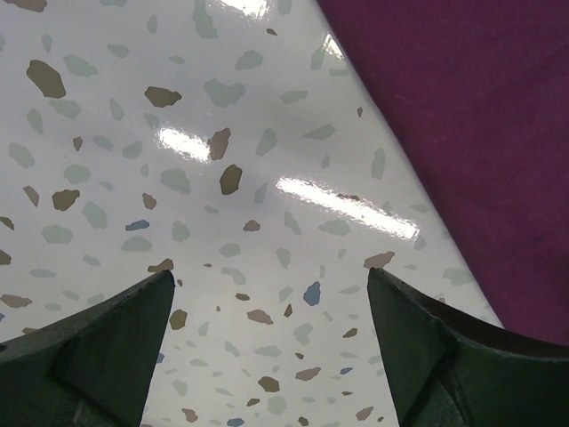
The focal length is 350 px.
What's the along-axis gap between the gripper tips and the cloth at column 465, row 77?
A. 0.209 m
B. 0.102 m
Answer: B.
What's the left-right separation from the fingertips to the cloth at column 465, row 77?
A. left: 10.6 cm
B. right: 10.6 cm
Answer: B.
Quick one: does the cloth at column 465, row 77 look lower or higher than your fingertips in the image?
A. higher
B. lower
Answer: A.
